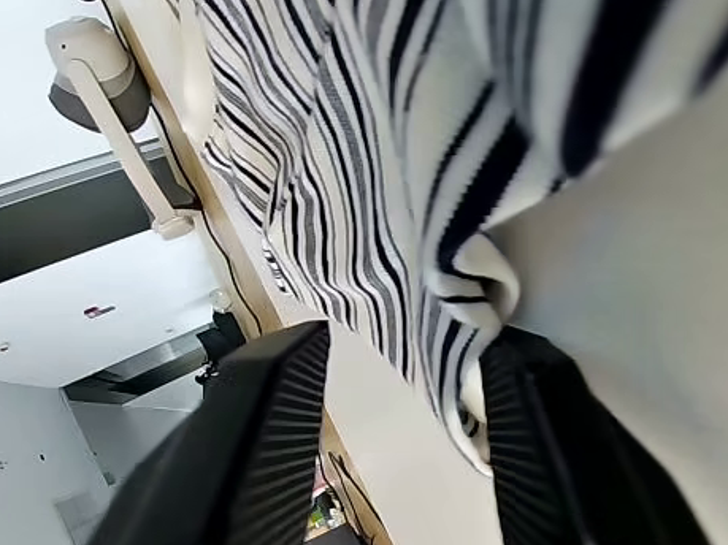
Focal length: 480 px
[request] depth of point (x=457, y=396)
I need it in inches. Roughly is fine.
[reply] 4 inches
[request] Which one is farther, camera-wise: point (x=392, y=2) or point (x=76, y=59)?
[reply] Point (x=76, y=59)
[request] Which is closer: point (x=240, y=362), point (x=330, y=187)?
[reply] Point (x=240, y=362)
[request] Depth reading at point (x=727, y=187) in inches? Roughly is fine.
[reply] 2 inches
